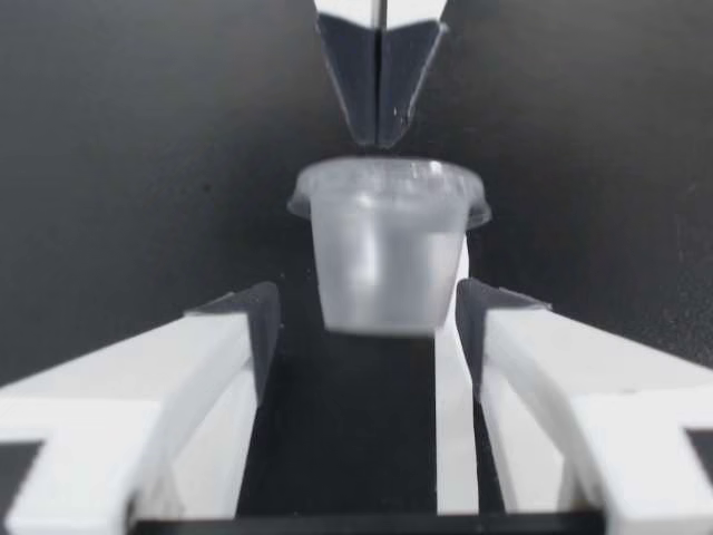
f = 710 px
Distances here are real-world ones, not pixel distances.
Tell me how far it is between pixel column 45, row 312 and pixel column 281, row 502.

approx. 73 millimeters

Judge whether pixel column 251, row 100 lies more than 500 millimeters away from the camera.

no

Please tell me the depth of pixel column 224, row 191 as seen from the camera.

approx. 184 millimeters

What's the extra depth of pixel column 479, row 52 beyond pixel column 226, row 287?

approx. 32 millimeters

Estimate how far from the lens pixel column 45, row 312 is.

approx. 169 millimeters

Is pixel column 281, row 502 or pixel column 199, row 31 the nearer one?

pixel column 281, row 502

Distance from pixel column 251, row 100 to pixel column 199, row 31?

approx. 31 millimeters

